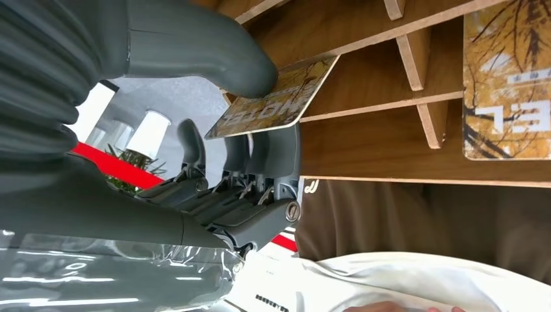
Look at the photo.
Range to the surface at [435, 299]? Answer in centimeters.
about 30.2 centimeters

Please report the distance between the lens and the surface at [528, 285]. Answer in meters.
about 0.273 meters

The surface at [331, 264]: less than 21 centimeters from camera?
no

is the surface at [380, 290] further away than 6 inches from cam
yes

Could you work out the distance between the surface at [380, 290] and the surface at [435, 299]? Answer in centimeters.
about 5.7 centimeters

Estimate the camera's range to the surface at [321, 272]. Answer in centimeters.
about 34.6 centimeters

